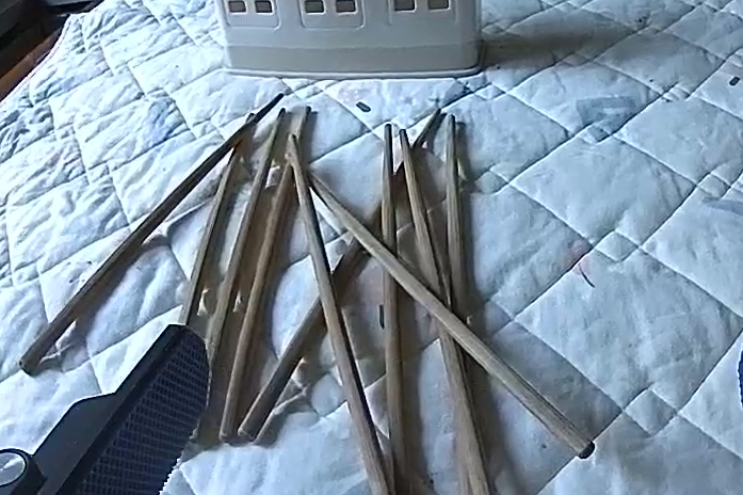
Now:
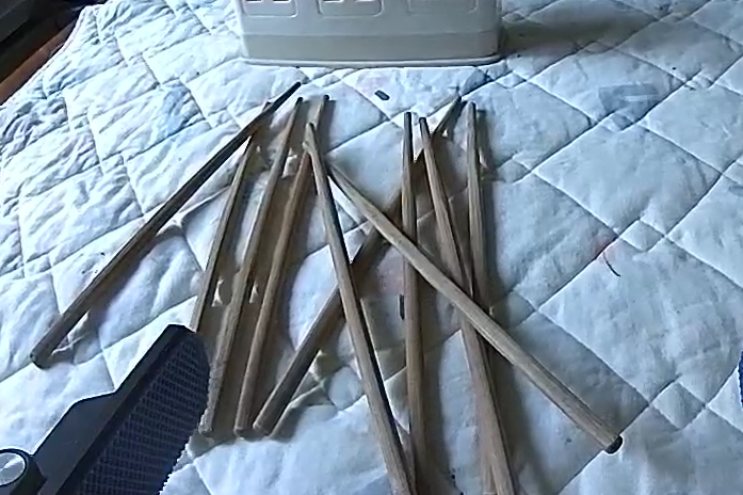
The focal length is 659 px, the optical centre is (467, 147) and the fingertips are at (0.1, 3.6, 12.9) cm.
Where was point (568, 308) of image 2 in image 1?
[544, 318]
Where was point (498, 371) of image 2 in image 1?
[475, 379]
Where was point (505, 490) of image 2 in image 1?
[482, 494]
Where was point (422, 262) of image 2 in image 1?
[401, 273]
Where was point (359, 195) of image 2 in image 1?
[340, 207]
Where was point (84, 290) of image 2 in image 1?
[72, 299]
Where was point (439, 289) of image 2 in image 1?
[418, 299]
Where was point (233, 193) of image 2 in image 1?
[217, 203]
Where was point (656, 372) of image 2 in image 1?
[629, 380]
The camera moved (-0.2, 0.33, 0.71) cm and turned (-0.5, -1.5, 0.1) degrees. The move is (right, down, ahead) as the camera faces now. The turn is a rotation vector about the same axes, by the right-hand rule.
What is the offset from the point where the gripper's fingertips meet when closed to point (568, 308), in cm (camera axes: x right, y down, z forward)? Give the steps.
In image 1: (544, 318)
Lens distortion: small
Without the rotation = (544, 318) rotated by (0.5, 1.5, -0.1) degrees = (562, 312)
Parallax in x = 562 - 568 = -6 px, too small to triangulate
Depth by eye ≈ 26.2 cm
Right of the camera ≈ 4.2 cm
Down from the camera ≈ 6.6 cm
From the fingertips = (right, down, depth) - fingertips = (4.2, 6.6, 26.2) - (0.1, 3.6, 12.9) = (4.1, 3.0, 13.3) cm
Would the fingertips close on that exact spot? no
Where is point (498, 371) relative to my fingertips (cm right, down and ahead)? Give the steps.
In image 1: (475, 379)
Lens distortion: small
Without the rotation = (475, 379) rotated by (0.5, 1.5, -0.1) degrees = (493, 373)
Parallax in x = 493 - 498 = -5 px, too small to triangulate
Depth by eye ≈ 23.7 cm
Right of the camera ≈ 1.2 cm
Down from the camera ≈ 8.4 cm
From the fingertips = (right, down, depth) - fingertips = (1.2, 8.4, 23.7) - (0.1, 3.6, 12.9) = (1.1, 4.8, 10.8) cm
Would the fingertips close on that exact spot? no
